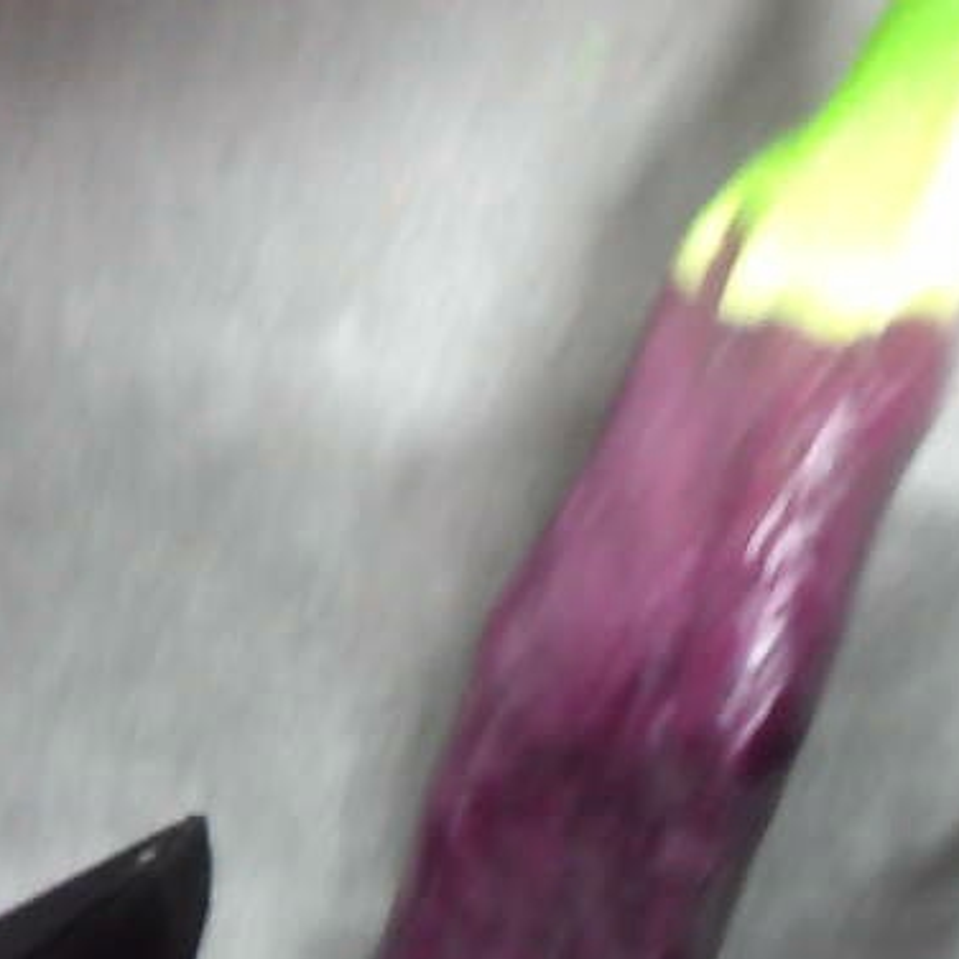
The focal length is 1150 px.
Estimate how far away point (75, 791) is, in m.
0.173
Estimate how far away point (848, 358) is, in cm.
10.5
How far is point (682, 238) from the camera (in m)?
0.131
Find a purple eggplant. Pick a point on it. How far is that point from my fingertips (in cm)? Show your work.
Where the fingertips would meet: at (602, 847), depth ≈ 13.3 cm
Purple eggplant: at (661, 638), depth ≈ 11.6 cm
Ahead = object depth - fingertip depth = 11.6 - 13.3 = -1.7 cm
Right of the fingertips ≈ 0.6 cm
Down from the fingertips ≈ -2.4 cm
Distance = √(ahead² + right² + down²) = √((-1.7)² + 0.6² + (-2.4)²) = 3.0 cm
